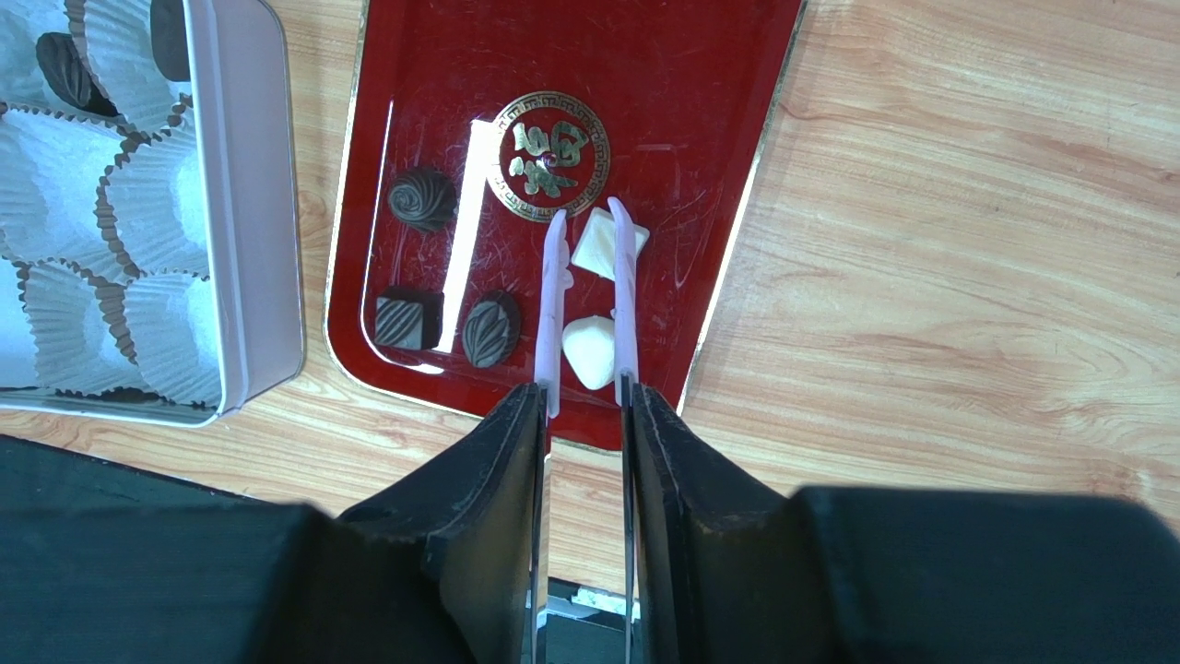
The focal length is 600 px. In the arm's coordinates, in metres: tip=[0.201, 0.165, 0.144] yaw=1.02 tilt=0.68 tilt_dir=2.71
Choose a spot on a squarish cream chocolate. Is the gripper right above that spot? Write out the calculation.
Squarish cream chocolate: at (601, 243)
Where the gripper would land: (611, 309)
Offset right in the picture ≈ -0.004 m
Offset up in the picture ≈ 0.031 m
Picture right, in the arm's axes = (cos(yaw), sin(yaw)) = (cos(1.02), sin(1.02)) = (0.523, 0.852)
Picture up, in the arm's axes = (-sin(yaw), cos(yaw)) = (-0.852, 0.523)
Move = offset right × picture right + offset up × picture up = -0.004 × (0.523, 0.852) + 0.031 × (-0.852, 0.523) = (-0.029, 0.013) m
New position = tip + move = (0.201, 0.165) + (-0.029, 0.013) = (0.172, 0.178) m
Length of the move = √((-0.029)² + 0.013²) = 0.032 m
Lined up (within 0.02 m)? 0.032 ≥ 0.02, so no
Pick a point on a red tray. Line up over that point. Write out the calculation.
Red tray: at (693, 83)
Where the gripper would land: (611, 309)
Offset right in the picture ≈ 0.035 m
Offset up in the picture ≈ 0.096 m
Picture right, in the arm's axes = (cos(yaw), sin(yaw)) = (cos(1.02), sin(1.02)) = (0.523, 0.852)
Picture up, in the arm's axes = (-sin(yaw), cos(yaw)) = (-0.852, 0.523)
Move = offset right × picture right + offset up × picture up = 0.035 × (0.523, 0.852) + 0.096 × (-0.852, 0.523) = (-0.063, 0.080) m
New position = tip + move = (0.201, 0.165) + (-0.063, 0.080) = (0.138, 0.245) m
Length of the move = √((-0.063)² + 0.080²) = 0.102 m
Already lined up (within 0.02 m)? 0.102 ≥ 0.02, so no
